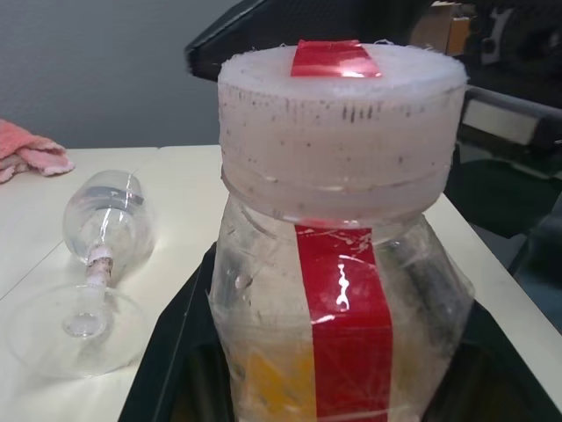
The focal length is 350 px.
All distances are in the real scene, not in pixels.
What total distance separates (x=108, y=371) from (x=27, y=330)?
0.076 meters

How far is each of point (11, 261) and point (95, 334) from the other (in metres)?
0.151

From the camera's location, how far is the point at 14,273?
0.297m

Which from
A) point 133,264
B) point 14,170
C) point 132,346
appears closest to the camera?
point 132,346

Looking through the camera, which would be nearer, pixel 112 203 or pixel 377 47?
pixel 377 47

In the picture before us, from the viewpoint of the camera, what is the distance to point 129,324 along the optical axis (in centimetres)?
23.8

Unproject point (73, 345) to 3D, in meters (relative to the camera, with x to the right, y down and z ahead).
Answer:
(-0.137, 0.087, 0.225)

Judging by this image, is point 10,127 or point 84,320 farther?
point 10,127

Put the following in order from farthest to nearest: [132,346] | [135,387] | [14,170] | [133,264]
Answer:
[14,170]
[133,264]
[132,346]
[135,387]

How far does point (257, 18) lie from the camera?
0.245ft

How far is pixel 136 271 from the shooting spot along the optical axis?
0.965 feet

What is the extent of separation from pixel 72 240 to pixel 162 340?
0.258 meters

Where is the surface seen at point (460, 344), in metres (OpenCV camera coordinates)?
(0.032, 0.023, 0.061)

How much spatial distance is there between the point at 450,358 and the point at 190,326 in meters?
0.047

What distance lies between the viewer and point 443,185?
0.062m

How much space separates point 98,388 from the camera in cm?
20.1

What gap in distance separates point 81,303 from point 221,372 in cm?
21.0

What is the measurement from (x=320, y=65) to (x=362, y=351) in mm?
48

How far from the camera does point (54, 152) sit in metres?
0.521

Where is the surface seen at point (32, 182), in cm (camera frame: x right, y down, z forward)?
(-33.9, -4.1, 46.7)

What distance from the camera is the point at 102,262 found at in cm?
24.1

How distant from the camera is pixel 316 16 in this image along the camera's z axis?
3.06 inches

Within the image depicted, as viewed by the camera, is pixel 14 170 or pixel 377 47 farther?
pixel 14 170
